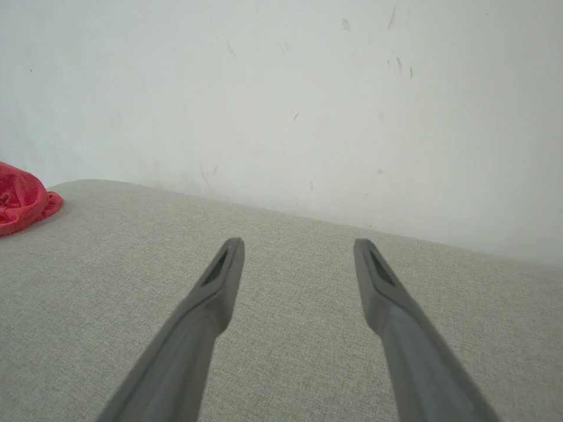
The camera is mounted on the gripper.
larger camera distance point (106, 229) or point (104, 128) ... point (104, 128)
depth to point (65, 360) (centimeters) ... 23.1
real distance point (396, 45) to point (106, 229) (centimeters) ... 46.5
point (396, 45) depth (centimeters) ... 37.7
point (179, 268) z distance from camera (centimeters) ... 32.2
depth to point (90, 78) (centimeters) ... 67.5
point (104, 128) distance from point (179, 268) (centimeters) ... 59.7
